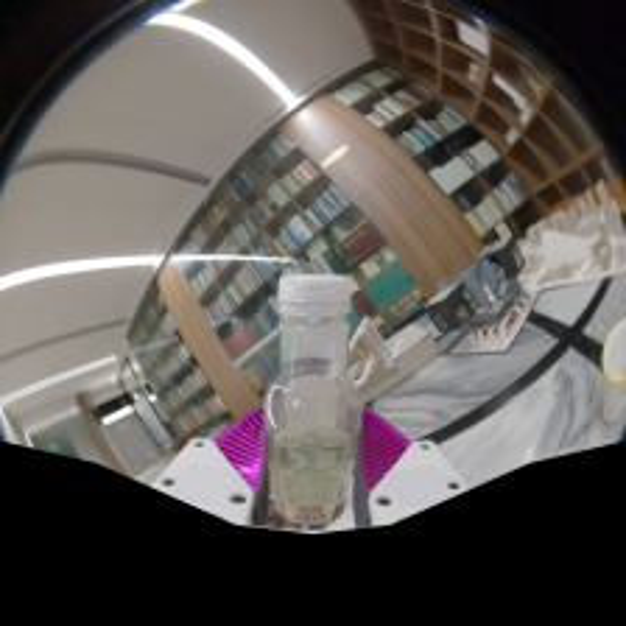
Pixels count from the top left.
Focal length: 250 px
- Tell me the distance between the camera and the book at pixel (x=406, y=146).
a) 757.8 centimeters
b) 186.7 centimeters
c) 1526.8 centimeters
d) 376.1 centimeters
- b
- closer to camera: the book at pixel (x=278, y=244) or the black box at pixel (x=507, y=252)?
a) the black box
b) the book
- a
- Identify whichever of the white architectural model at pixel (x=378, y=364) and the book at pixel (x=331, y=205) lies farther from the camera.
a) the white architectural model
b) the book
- b
